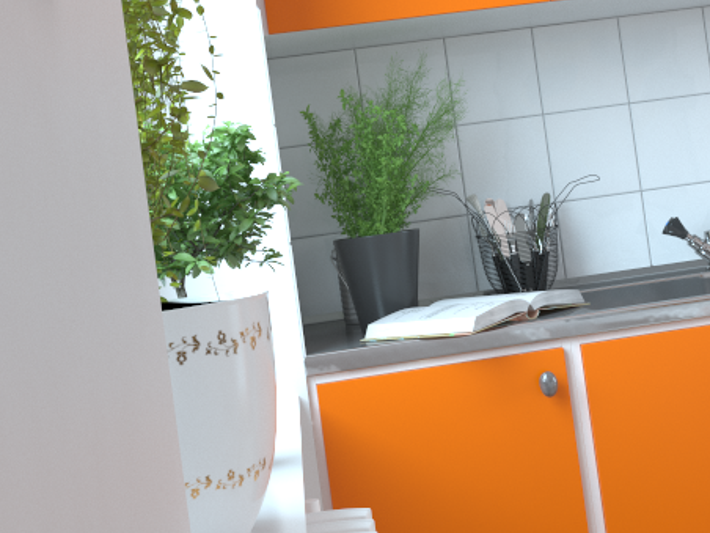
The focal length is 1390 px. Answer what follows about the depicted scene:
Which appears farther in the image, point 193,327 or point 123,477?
point 193,327

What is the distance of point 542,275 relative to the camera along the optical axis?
2.75 metres

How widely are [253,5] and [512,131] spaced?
860 millimetres

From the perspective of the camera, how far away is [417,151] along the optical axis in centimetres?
267

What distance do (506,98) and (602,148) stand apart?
0.75 ft

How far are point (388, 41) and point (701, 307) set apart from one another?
0.93 m

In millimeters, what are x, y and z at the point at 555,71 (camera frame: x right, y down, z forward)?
(420, -408, 2880)

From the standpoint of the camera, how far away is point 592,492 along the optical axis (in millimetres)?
2242

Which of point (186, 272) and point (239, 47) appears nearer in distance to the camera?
point (186, 272)

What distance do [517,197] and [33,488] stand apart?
8.17ft

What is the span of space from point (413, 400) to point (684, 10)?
1179mm

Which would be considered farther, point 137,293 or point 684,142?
point 684,142

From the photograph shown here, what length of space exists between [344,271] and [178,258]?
0.96m

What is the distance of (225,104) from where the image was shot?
2.19m

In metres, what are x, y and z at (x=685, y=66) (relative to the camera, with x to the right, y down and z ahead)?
(0.70, -0.42, 2.89)

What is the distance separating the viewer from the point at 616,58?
2886 mm

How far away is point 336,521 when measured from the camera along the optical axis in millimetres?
1598

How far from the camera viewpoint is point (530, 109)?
2.88 metres

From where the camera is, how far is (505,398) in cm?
222

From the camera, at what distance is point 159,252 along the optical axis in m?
1.51

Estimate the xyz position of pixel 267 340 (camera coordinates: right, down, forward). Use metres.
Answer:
(-0.07, 0.06, 1.23)

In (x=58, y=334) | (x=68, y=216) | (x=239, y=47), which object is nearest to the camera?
(x=58, y=334)

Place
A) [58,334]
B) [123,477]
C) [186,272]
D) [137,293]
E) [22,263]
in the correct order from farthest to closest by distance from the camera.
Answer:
[186,272]
[137,293]
[123,477]
[58,334]
[22,263]
